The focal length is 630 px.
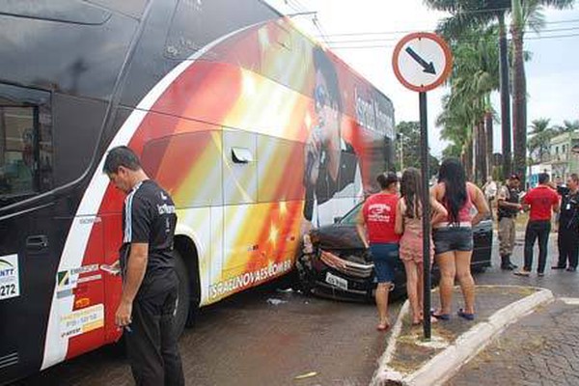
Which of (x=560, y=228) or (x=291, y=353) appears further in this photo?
(x=560, y=228)

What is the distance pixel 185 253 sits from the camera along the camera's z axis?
6137 mm

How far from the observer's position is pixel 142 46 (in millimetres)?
5203

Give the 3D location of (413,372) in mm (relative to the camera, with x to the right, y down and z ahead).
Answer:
(943, 1368, 4766)

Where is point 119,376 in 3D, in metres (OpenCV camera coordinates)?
(-1.45, 1.56, 5.32)

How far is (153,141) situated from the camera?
17.9ft

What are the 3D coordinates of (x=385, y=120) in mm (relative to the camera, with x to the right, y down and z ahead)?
(2230, -1692, 14562)

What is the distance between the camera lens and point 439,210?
6434 mm

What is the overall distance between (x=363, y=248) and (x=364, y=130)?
466 cm

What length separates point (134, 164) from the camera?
3912 mm

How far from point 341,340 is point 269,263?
182cm

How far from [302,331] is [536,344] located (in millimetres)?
2393

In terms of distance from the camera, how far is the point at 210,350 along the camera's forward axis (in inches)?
242

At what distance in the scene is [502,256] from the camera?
11578 millimetres

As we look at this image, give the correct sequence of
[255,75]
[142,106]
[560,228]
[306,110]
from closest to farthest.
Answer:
[142,106] → [255,75] → [306,110] → [560,228]

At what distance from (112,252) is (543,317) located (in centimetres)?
491

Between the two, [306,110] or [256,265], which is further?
[306,110]

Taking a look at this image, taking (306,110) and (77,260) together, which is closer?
(77,260)

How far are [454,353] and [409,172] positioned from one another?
194 centimetres

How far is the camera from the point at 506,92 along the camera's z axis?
26.1 metres

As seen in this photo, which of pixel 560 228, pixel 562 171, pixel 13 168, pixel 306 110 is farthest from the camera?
pixel 562 171

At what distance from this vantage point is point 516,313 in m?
7.04

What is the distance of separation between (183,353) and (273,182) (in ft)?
8.86
